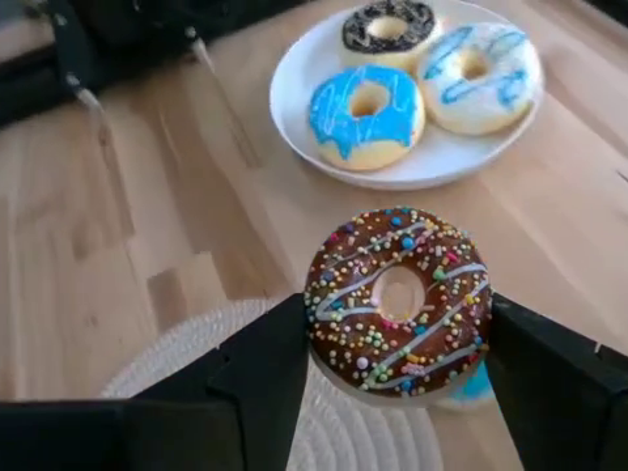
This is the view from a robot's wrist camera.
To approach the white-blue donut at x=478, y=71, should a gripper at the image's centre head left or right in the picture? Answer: right
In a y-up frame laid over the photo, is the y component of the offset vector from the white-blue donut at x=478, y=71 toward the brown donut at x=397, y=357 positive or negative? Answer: negative
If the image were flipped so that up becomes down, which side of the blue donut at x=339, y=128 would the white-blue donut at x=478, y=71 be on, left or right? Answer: right
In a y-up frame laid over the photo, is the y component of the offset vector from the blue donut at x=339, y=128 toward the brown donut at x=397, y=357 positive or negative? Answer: negative
